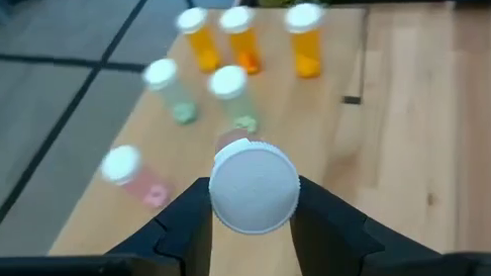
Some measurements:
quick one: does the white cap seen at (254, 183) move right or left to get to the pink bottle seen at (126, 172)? left
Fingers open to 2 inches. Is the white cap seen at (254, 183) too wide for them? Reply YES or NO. NO
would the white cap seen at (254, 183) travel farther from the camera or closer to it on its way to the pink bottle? farther
